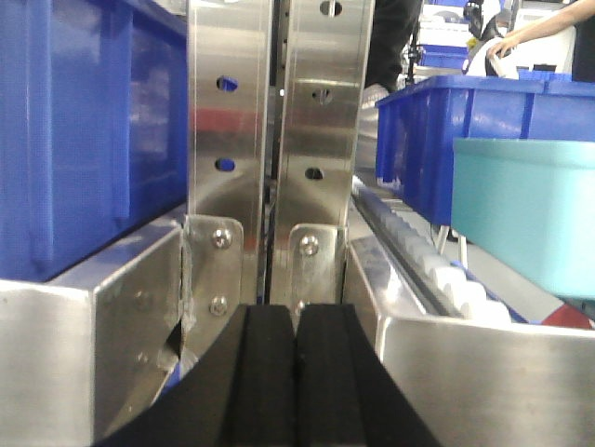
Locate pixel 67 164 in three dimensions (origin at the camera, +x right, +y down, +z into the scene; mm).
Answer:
(-122, -22, 258)

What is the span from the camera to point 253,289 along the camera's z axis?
1.003 feet

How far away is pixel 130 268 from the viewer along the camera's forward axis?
0.698 feet

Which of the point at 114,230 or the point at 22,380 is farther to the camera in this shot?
the point at 114,230

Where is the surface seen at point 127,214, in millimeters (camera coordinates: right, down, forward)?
(-116, 8, 338)

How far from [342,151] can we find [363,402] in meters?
0.233

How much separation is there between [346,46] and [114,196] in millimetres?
189

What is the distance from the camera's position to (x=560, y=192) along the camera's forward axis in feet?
1.069

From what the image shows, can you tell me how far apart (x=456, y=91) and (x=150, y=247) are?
1.418 feet

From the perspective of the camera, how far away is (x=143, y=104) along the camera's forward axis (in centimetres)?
35.4

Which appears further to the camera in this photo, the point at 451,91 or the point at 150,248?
the point at 451,91

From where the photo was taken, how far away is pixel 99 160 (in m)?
0.305

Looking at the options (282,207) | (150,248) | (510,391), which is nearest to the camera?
(510,391)

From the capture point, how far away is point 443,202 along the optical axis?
0.576m

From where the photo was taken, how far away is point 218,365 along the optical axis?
0.275ft

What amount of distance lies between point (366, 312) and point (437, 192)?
0.419 metres

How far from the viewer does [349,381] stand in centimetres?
7.9

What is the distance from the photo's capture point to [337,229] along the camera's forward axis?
306 mm

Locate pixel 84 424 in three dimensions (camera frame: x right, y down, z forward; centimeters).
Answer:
(-7.7, 8.4, 17.5)

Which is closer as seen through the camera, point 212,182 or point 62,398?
point 62,398

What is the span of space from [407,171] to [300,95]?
0.467 metres

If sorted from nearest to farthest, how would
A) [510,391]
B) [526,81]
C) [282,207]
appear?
1. [510,391]
2. [282,207]
3. [526,81]

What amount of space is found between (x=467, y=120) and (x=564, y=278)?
268 millimetres
